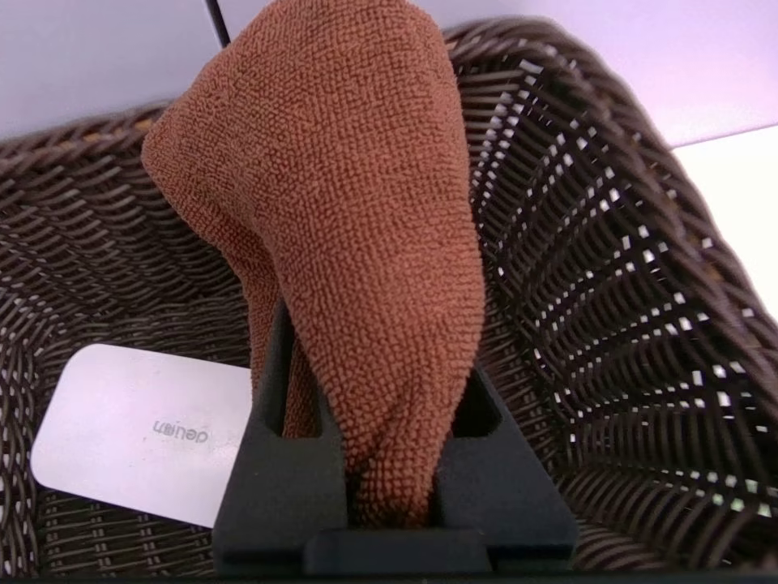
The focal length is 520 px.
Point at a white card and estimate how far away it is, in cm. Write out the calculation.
Location: (138, 440)
Opposite edges: (122, 505), (160, 353)
Apparent span = √((160 − 122)² + (505 − 353)²) = 157 px
Physical span ≈ 5.8 cm
Distance from the camera = focal length × physical span ÷ apparent span = 520 × 5.8 ÷ 157 = 19.2 cm
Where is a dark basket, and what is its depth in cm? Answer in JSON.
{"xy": [12, 256], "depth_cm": 22.6}
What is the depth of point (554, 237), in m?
0.199
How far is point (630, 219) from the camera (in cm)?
16.3
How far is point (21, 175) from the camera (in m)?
0.195
